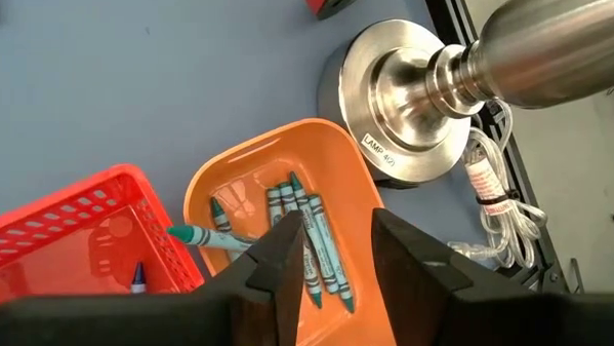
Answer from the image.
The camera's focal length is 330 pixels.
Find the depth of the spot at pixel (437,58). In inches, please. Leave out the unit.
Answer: 8.1
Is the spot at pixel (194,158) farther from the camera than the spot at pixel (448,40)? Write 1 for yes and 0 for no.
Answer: 0
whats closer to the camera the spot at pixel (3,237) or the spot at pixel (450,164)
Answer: spot at pixel (3,237)
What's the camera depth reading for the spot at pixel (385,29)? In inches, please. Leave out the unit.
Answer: 9.5
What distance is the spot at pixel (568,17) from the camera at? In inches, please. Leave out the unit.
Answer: 5.5
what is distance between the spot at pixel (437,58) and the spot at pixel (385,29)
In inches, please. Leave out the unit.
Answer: 2.1
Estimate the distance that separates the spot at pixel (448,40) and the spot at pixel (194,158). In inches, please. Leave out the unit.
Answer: 10.1
